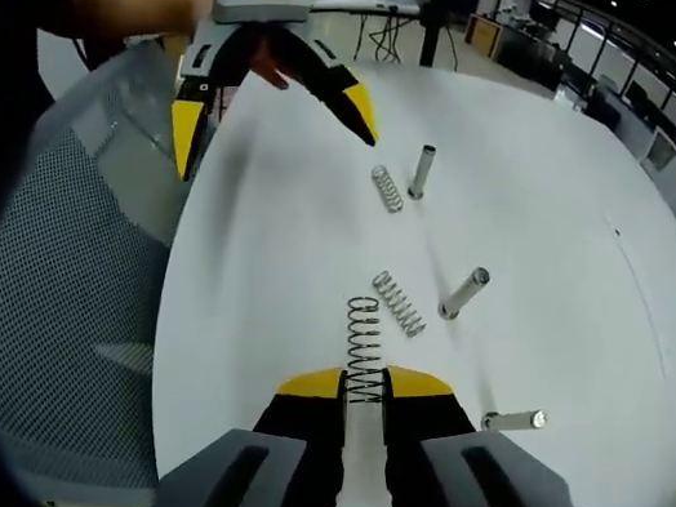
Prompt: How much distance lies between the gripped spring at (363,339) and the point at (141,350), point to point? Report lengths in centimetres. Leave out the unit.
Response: 18.8

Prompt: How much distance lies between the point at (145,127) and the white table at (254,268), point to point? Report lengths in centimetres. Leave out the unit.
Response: 20.8

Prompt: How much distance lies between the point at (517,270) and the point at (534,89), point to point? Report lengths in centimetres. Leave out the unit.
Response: 472.9

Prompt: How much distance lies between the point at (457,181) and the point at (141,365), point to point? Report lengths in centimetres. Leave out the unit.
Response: 36.7

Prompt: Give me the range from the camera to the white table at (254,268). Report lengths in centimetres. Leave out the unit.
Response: 21.1

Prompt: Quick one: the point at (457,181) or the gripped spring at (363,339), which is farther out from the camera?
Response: point at (457,181)

